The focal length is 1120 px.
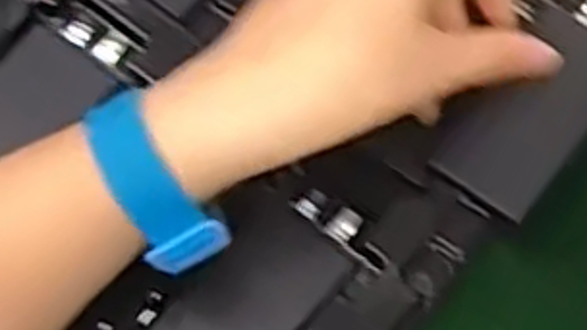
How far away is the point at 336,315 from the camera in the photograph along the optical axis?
1.333 ft

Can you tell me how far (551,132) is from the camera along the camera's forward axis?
16.49 inches

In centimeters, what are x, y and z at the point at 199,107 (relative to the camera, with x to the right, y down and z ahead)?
(-2.9, -1.8, 36.4)

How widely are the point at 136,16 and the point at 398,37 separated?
0.409 feet

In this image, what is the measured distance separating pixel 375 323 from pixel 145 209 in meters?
0.10

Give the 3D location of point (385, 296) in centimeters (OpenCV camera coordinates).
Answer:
(3.3, 4.8, 40.3)

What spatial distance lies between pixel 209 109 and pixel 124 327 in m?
0.10

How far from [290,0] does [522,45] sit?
0.09 m

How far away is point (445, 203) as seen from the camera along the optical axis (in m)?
0.42

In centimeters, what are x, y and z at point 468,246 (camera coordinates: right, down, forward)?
(6.6, 3.0, 41.7)

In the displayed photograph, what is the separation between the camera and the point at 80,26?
1.530ft

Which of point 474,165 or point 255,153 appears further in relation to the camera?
point 474,165

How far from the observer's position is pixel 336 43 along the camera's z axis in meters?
0.37

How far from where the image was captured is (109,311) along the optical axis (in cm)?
41.5

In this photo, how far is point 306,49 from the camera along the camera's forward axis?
0.37 metres

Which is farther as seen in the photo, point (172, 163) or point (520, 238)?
point (520, 238)

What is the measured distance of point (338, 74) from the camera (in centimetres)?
37.1

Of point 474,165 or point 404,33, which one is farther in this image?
point 474,165

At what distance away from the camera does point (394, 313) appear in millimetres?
401

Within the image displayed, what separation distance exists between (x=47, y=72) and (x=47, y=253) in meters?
0.11

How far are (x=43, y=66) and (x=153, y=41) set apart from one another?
0.148 feet
